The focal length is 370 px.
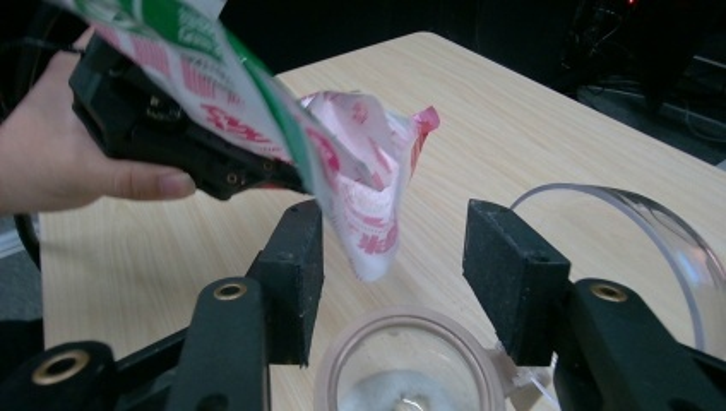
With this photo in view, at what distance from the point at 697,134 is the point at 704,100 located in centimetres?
28.1

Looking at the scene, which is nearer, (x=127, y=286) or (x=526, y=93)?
(x=127, y=286)

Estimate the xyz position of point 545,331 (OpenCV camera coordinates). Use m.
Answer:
(0.037, 0.025, 0.074)

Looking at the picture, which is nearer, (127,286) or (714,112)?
(127,286)

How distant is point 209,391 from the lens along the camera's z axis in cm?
4.8

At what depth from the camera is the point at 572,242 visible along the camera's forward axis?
1.050 ft

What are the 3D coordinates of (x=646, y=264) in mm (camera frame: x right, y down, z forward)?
(232, 49, 301)

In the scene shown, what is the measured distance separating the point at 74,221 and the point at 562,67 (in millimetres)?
1761

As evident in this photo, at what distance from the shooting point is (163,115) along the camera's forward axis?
7.07 inches

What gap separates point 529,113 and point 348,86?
9.51 inches

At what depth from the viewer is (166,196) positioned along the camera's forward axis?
19.4 cm

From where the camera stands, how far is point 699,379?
0.049 metres

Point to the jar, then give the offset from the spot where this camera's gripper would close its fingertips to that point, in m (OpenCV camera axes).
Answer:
(411, 363), offset (0.016, 0.073, 0.075)

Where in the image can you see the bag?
(360,182)

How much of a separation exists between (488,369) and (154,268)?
28.1 centimetres

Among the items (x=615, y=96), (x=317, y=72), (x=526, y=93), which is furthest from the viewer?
(x=615, y=96)

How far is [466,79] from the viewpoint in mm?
526

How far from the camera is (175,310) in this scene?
288 millimetres

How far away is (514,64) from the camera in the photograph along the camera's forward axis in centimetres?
153.0
